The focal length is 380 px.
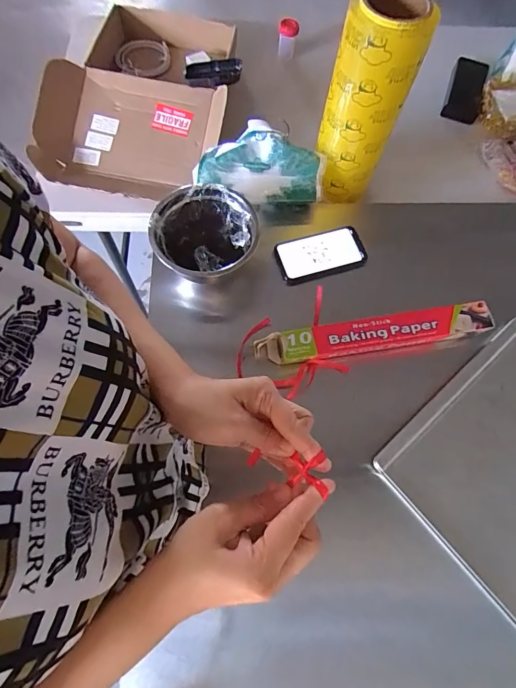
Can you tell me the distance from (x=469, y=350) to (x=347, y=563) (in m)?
0.356

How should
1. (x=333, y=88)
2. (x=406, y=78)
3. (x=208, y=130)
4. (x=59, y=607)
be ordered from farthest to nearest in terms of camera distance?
(x=208, y=130)
(x=333, y=88)
(x=406, y=78)
(x=59, y=607)

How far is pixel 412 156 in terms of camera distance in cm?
78.0

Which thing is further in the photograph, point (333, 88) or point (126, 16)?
point (126, 16)

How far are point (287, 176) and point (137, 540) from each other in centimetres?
54.4

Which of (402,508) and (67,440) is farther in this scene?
(402,508)

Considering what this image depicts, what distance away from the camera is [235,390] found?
0.944 feet

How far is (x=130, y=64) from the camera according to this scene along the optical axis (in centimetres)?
81.0

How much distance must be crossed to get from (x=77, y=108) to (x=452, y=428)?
34.90 inches

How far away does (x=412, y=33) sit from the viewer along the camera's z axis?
0.430m

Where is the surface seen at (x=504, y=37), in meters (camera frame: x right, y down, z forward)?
(0.627, -0.783, 0.933)

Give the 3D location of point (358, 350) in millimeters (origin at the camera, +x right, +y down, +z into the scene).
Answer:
(147, 9, 555)

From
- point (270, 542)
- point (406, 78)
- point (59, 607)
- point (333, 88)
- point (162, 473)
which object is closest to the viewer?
point (59, 607)

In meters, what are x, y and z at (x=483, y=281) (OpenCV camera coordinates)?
(0.448, -0.126, 0.752)

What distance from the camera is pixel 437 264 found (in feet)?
2.476

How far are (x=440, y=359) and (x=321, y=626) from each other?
39.4 centimetres

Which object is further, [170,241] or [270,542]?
[170,241]

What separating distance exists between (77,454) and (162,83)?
76.5cm

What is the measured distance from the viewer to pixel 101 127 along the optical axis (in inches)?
28.56

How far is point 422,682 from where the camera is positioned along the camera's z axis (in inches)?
18.11

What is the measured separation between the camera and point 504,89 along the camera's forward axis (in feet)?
2.611

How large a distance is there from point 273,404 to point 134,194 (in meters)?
0.556

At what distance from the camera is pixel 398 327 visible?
0.540m
